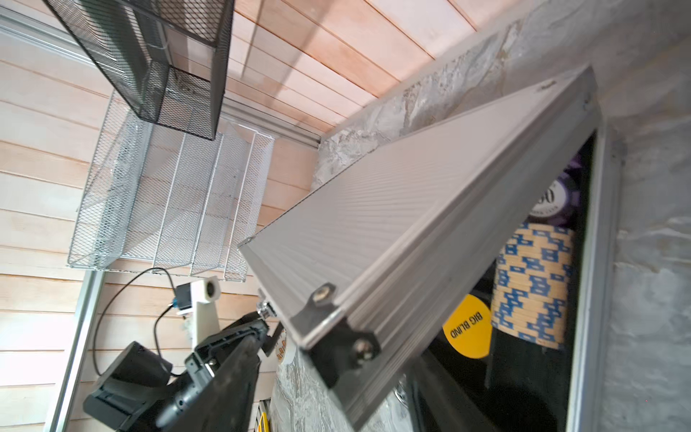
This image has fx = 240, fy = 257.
Q1. Should the jaws be shifted right to match up with the ribbed silver case at (399, 233)?
A1. yes

Q2. Depth reading at the ribbed silver case at (399, 233), in inches? Digits only.
A2. 3

Q3. up/down in my cam frame to face the ribbed silver case at (399, 233)
A3. up

